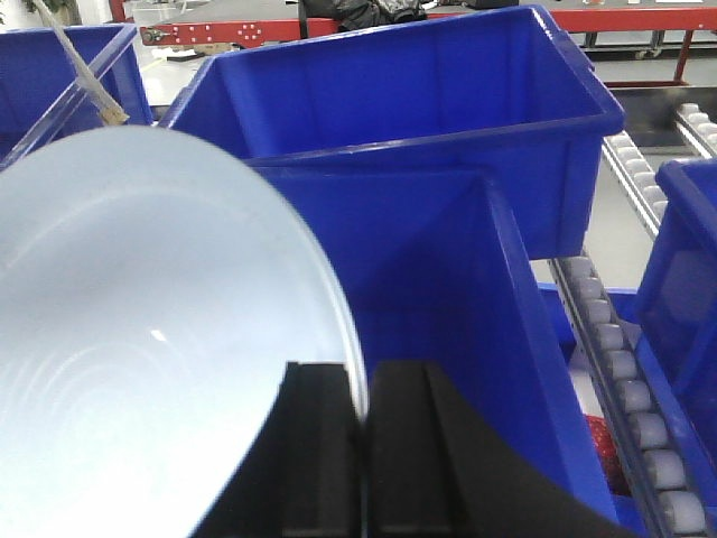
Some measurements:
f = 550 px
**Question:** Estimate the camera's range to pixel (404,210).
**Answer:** 511 millimetres

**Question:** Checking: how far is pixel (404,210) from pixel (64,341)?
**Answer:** 378 millimetres

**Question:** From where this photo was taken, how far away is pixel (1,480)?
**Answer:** 159 millimetres

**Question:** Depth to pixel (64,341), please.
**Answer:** 162 millimetres

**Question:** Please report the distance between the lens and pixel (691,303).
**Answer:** 467 millimetres

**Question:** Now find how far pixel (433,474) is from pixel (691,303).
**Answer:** 469 millimetres

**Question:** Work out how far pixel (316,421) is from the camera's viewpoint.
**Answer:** 90 millimetres

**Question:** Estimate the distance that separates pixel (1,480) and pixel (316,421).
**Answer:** 123 millimetres

